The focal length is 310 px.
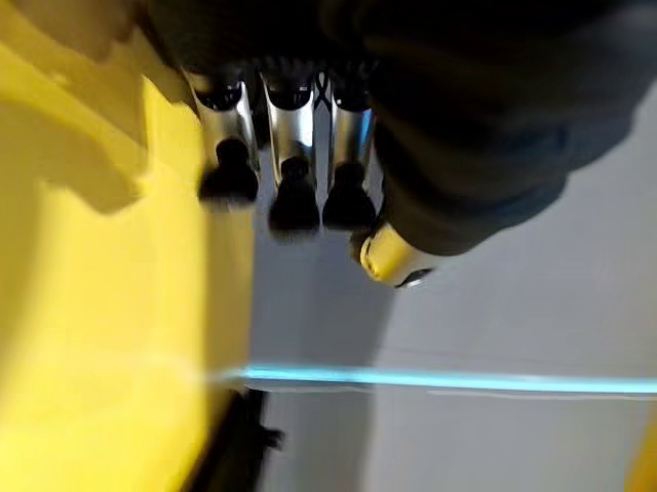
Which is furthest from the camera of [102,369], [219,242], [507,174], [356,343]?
[356,343]

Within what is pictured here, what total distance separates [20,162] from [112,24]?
58 millimetres

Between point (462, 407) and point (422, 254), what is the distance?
2.477 ft

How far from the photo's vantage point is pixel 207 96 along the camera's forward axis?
111 millimetres

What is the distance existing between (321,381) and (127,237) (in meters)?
0.702

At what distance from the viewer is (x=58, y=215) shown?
0.322ft

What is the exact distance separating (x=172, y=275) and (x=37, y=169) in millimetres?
70

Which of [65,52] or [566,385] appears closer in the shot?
[65,52]

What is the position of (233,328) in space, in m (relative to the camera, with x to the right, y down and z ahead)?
(-0.077, 0.054, 0.229)

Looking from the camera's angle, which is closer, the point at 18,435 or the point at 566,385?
the point at 18,435

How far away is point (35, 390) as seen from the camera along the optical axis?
96mm

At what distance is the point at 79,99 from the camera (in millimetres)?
100

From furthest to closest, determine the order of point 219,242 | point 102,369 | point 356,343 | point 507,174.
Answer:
point 356,343 > point 219,242 > point 102,369 > point 507,174

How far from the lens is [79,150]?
10.3 centimetres

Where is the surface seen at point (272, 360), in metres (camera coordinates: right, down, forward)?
(-0.155, 0.250, 0.734)

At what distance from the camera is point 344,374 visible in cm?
73.9

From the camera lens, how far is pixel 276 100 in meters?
0.125

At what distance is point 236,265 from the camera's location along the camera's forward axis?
0.736 feet

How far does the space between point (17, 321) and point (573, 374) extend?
957 millimetres

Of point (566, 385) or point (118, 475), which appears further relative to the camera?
point (566, 385)

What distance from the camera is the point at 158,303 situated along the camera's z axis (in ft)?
0.460

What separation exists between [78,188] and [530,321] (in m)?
0.830

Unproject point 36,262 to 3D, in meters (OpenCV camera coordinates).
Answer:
(-0.091, 0.002, 0.093)
